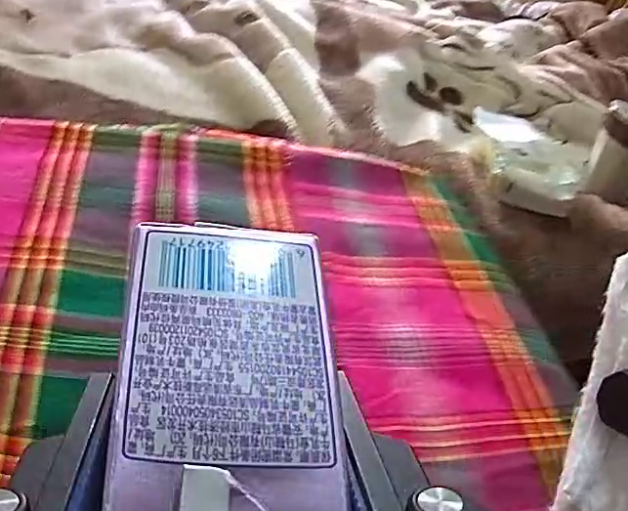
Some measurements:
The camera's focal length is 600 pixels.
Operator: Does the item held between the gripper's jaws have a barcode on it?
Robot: Yes, there is a barcode near its far end.
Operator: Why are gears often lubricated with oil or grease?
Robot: Lubrication reduces friction and wear between the gear teeth.
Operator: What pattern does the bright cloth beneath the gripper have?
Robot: Plaid, with crossing stripes
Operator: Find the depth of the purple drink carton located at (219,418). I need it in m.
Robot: 0.088 m
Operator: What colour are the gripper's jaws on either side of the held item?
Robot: Grey
